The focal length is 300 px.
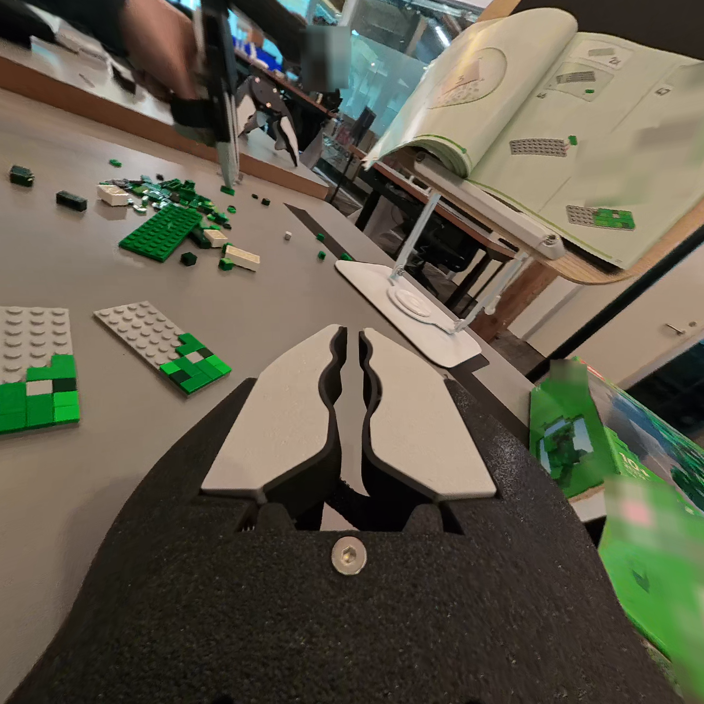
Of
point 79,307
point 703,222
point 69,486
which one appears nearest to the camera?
point 69,486

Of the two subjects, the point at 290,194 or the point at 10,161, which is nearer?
the point at 10,161

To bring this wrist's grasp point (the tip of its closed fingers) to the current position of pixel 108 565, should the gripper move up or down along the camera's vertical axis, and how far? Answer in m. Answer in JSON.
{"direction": "down", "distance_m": 0.047}

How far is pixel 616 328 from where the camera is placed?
290.1cm

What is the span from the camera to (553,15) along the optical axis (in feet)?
0.987

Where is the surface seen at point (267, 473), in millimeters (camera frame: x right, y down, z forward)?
(-19, 27, 66)

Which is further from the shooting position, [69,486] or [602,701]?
[69,486]

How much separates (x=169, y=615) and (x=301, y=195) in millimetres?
701

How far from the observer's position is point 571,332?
314.2cm

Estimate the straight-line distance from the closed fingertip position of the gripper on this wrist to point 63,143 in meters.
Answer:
0.404

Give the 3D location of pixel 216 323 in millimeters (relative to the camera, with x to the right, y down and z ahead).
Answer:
(-103, -22, 225)

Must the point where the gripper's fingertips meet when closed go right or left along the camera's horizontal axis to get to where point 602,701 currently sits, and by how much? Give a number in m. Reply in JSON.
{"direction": "right", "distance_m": 0.031}

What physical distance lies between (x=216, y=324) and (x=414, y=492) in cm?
20.4

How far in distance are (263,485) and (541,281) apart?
248.5 cm

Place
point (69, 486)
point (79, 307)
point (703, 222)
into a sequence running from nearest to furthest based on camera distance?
point (69, 486)
point (79, 307)
point (703, 222)

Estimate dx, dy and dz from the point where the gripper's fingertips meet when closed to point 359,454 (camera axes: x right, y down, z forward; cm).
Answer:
(0.5, 7.9, 5.5)

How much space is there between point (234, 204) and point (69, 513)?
411mm

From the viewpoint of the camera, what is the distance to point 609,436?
224 millimetres

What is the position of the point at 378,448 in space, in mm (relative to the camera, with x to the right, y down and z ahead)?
(6, 24, 72)

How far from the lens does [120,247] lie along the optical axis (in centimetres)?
23.5

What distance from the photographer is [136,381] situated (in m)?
0.162

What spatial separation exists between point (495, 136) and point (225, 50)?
10.93 inches

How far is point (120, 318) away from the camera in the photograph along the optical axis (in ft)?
0.605

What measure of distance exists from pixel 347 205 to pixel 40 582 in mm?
4676

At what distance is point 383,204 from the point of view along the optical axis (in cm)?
257.2

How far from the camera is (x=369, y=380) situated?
0.316 feet

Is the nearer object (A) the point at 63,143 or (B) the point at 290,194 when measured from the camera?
(A) the point at 63,143
